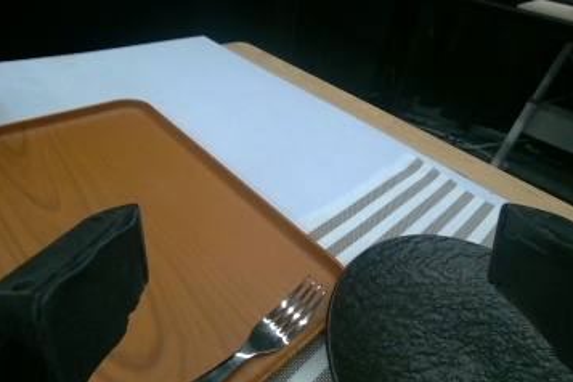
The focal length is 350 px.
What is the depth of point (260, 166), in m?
0.39
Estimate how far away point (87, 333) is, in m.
0.07
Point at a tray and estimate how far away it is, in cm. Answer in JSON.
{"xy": [40, 172], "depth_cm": 33.6}
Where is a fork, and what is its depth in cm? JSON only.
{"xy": [281, 325], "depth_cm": 24.5}
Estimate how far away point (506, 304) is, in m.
0.27
